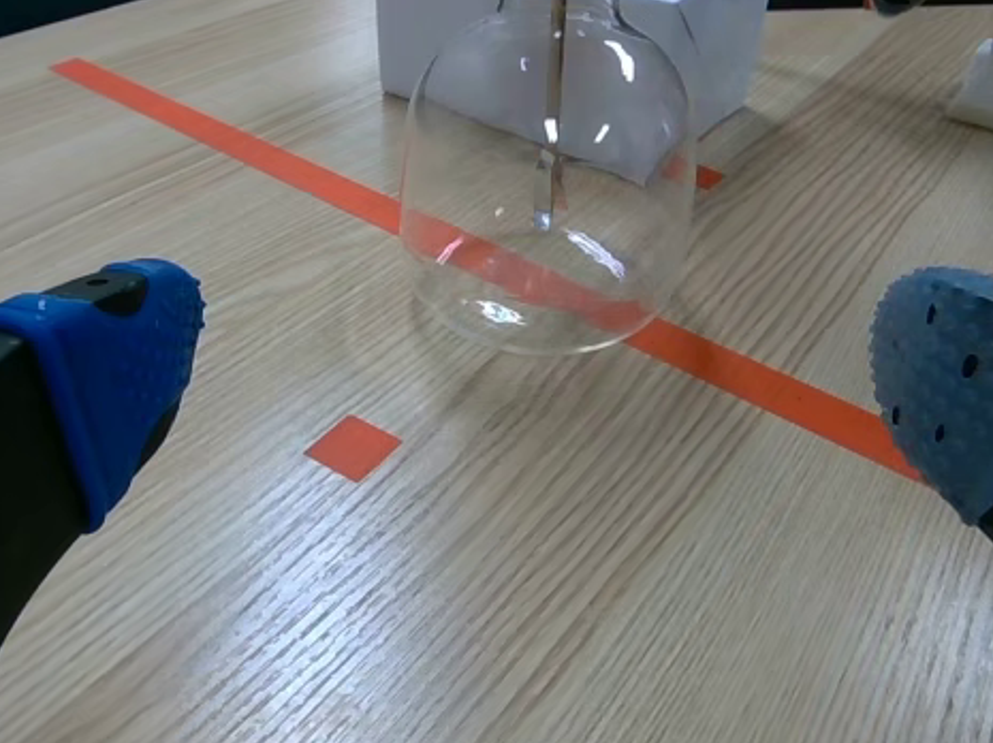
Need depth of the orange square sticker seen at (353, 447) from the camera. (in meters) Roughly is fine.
0.24 m.

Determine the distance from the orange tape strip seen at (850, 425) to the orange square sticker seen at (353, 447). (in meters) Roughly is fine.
0.15 m.

